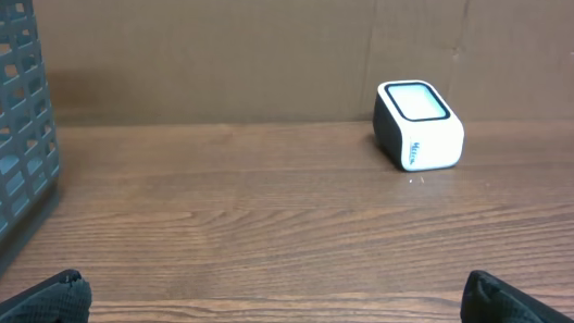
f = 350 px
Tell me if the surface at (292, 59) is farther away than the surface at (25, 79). yes
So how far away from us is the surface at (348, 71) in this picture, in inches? 23.7 inches
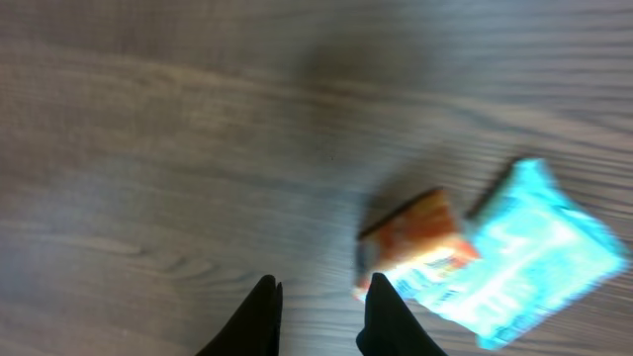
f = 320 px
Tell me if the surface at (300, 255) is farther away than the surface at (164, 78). yes
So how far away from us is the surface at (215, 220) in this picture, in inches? 10.1 inches
